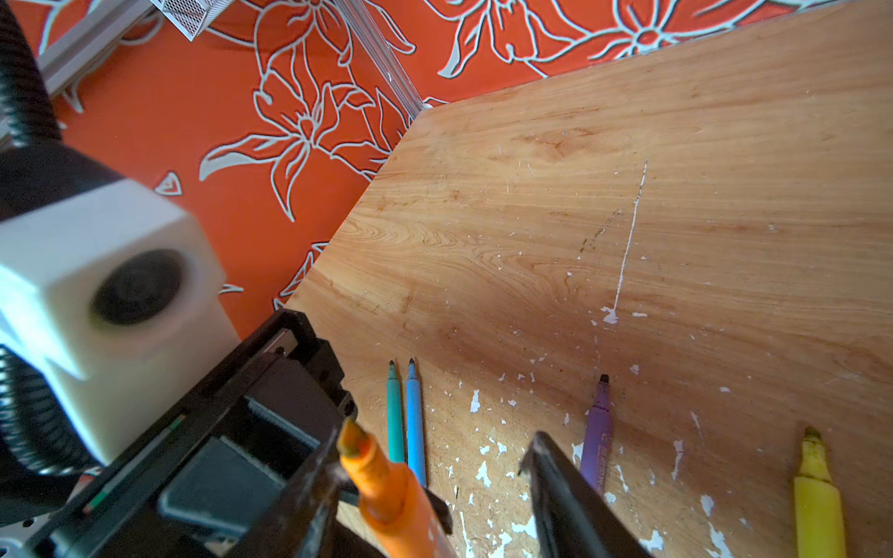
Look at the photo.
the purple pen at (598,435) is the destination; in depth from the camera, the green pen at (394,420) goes closer
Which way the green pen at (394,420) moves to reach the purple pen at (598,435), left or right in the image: right.
